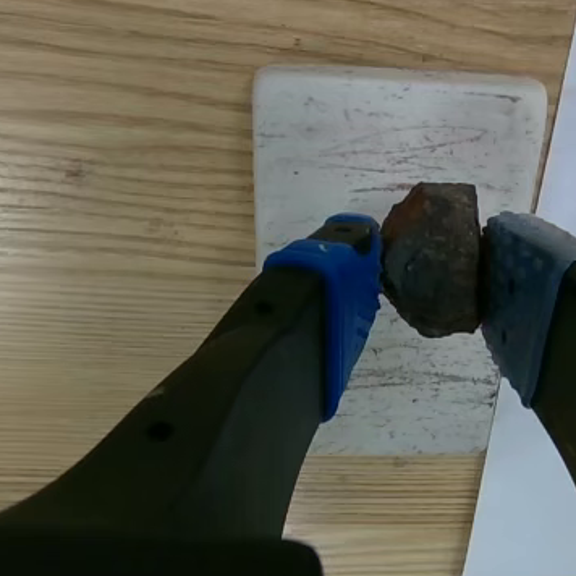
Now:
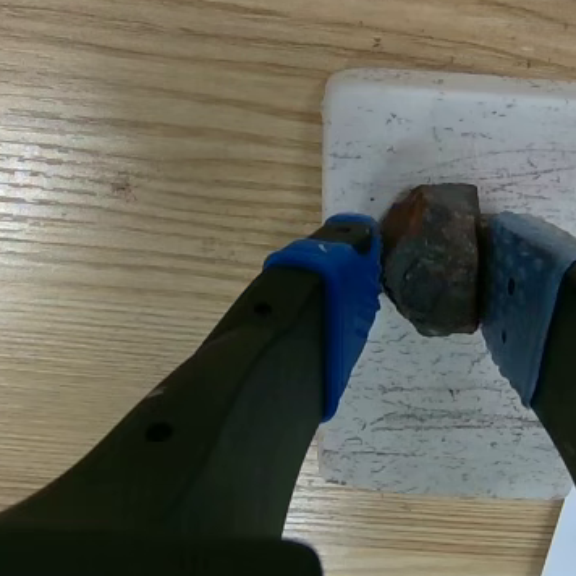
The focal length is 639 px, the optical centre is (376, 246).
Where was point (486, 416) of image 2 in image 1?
[406, 373]
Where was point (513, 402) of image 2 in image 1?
[429, 360]
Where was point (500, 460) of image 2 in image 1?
[422, 416]
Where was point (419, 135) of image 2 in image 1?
[334, 116]
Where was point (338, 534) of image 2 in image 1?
hidden
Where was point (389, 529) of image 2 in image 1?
[327, 502]
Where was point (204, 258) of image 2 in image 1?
[150, 238]
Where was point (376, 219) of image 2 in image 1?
moved
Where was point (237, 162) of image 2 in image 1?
[179, 148]
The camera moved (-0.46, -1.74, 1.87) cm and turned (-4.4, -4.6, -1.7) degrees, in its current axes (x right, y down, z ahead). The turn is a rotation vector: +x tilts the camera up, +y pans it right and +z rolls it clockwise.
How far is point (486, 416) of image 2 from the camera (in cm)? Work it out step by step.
Same point in image 1: (406, 373)
Lens distortion: small
Corrected for the turn = (406, 373) rotated by (4.4, 4.6, 1.7) degrees = (454, 325)
Disparity in y = 325 − 416 = -91 px
Pixels from centre = 325 − 246 = 79 px
Depth = (focal length × move down − pixels from centre × move ahead) ÷ disparity = (639 × (-1.74) − 79 × 1.87) ÷ (-91) = (-1111.86 − 147.73) ÷ (-91) = -1259.59 ÷ (-91) = 13.8 cm
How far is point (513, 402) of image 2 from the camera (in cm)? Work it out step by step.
Same point in image 1: (429, 360)
Lens distortion: small
Corrected for the turn = (429, 360) rotated by (4.4, 4.6, 1.7) degrees = (478, 313)
Disparity in y = 313 − 402 = -89 px
Pixels from centre = 313 − 246 = 67 px
Depth = (focal length × move down − pixels from centre × move ahead) ÷ disparity = (639 × (-1.74) − 67 × 1.87) ÷ (-89) = (-1111.86 − 125.29) ÷ (-89) = -1237.15 ÷ (-89) = 13.9 cm
